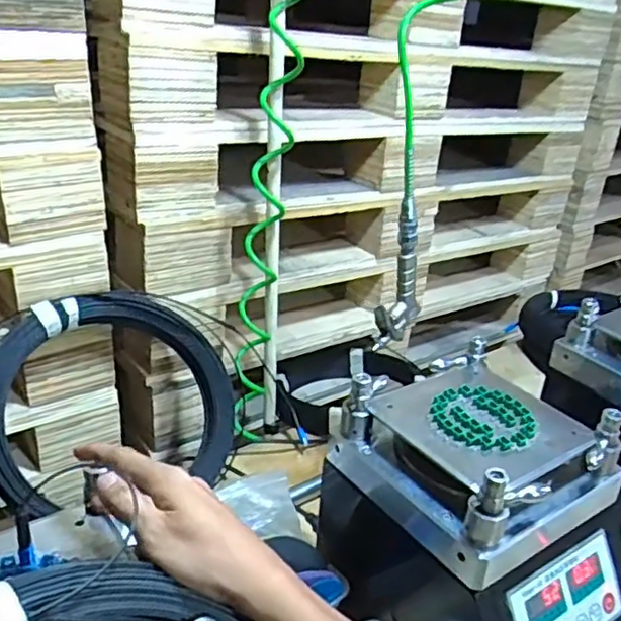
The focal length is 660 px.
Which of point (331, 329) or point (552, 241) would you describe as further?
point (552, 241)

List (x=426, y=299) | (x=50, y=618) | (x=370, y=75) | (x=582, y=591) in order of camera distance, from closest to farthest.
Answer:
(x=50, y=618) < (x=582, y=591) < (x=370, y=75) < (x=426, y=299)

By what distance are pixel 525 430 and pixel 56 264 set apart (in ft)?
1.973

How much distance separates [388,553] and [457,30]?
2.644ft

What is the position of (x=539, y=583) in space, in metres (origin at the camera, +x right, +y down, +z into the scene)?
(0.209, 0.249, 0.584)

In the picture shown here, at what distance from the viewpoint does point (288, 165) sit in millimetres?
1319

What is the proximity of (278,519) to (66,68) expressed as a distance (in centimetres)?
56.8

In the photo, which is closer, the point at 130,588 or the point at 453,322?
the point at 130,588

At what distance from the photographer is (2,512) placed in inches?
30.09

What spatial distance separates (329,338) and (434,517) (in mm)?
600

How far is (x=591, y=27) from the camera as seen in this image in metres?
1.250

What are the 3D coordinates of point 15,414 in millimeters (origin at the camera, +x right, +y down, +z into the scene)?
(-392, 139, 894)

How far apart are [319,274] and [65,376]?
0.418 m

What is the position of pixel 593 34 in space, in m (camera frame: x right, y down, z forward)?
(0.541, -0.527, 1.251)

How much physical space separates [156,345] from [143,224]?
18.1cm

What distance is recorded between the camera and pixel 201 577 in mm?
391

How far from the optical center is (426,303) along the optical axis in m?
1.294

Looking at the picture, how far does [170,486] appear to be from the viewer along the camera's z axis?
16.90 inches

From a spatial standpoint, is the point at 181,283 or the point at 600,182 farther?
the point at 600,182

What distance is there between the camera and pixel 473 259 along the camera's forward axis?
1.458 metres

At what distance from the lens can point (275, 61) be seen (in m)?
0.862

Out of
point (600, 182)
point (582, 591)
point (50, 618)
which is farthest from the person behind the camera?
point (600, 182)

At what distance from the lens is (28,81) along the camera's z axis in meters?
0.760
